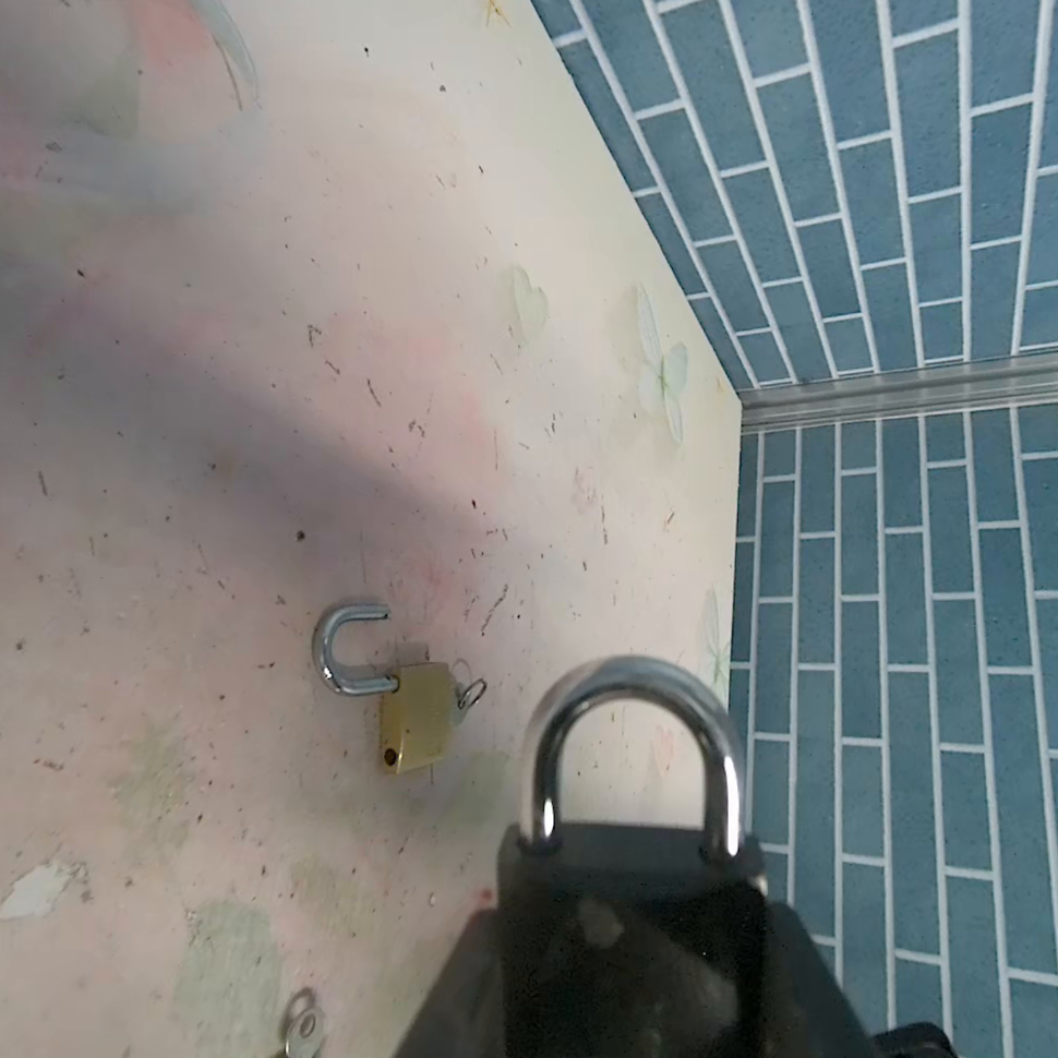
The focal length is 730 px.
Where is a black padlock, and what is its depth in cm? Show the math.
Position in the image: (635, 910)
Edge pixels: (499, 879), (764, 879)
Span in pixels = 764 − 499 = 265 px
Physical span ≈ 3.1 cm
Depth = focal length × physical span / span in pixels = 730 × 3.1 / 265 = 8.5 cm
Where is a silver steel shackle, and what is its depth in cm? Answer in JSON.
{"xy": [555, 719], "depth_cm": 8.9}
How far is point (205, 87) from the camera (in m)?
0.214
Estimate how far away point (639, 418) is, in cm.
50.0
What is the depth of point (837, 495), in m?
0.750
